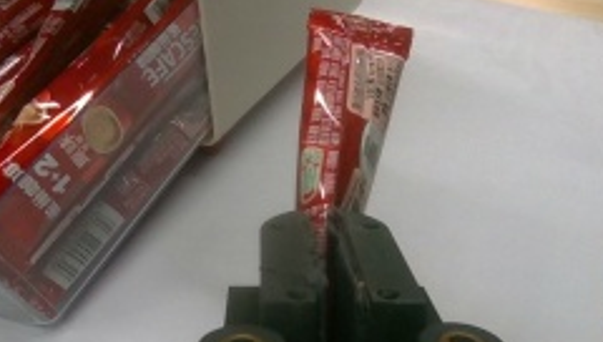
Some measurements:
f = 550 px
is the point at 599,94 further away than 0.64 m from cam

Nope.

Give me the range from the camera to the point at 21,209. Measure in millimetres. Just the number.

157

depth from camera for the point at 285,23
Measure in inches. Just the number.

10.2

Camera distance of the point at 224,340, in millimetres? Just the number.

69

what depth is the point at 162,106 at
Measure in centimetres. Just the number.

20.1

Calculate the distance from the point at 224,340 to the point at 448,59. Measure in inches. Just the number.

11.4

